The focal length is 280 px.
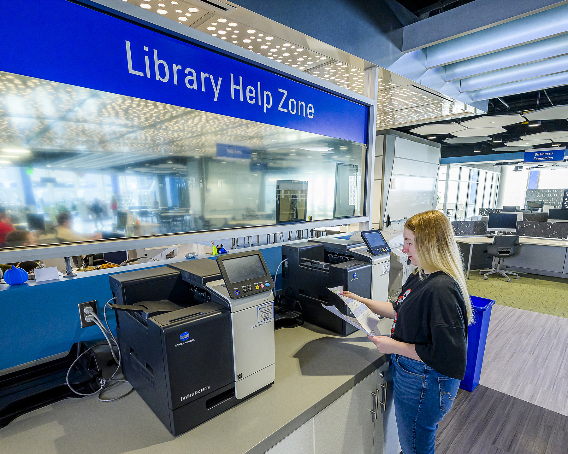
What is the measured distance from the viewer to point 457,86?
377 cm

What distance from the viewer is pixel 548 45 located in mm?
2678

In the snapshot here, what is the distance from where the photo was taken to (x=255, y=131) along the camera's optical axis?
1.85 metres

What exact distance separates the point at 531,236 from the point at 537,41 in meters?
5.46

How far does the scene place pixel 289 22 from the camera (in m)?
1.77

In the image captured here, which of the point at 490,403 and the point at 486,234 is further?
the point at 486,234

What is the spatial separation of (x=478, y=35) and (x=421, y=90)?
0.86m

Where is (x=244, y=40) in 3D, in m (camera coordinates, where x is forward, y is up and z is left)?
(2.66, 1.75, 0.37)

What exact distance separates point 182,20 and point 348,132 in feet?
5.35

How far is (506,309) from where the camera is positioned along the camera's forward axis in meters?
4.17

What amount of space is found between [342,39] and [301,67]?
54.1 inches

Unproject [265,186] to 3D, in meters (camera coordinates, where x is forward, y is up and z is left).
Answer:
(1.95, 0.28, 0.13)

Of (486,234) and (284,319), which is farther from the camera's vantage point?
(486,234)

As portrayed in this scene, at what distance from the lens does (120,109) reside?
132 centimetres

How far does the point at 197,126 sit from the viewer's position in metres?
1.59

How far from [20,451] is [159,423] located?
14.9 inches

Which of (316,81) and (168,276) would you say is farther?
(316,81)

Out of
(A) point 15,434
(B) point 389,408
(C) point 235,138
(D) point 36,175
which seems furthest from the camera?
(C) point 235,138

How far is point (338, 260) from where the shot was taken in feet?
6.11

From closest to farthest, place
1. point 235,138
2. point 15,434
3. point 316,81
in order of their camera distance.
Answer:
point 15,434 < point 235,138 < point 316,81

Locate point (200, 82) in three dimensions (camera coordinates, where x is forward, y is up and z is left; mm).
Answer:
(1541, 789, 456)

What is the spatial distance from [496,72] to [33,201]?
15.3 feet

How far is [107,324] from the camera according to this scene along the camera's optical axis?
1.27 m
